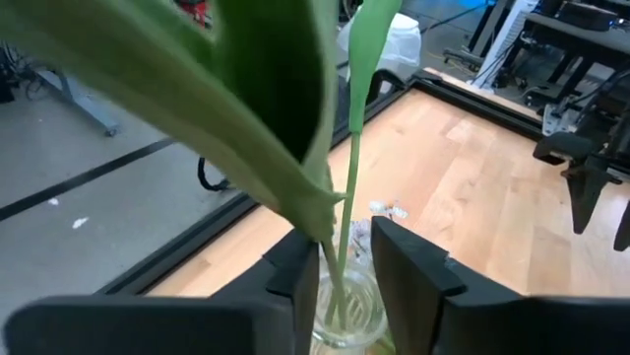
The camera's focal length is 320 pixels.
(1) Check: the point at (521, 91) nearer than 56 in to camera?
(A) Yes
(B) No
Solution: (B)
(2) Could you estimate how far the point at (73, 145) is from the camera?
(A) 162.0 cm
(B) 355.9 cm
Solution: (A)
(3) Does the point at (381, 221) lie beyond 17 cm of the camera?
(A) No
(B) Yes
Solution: (A)
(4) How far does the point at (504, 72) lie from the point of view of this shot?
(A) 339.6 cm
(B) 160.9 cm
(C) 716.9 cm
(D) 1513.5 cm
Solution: (A)
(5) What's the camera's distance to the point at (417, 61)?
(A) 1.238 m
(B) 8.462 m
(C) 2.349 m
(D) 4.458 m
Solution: (C)
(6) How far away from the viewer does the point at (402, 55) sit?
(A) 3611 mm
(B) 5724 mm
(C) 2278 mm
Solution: (C)
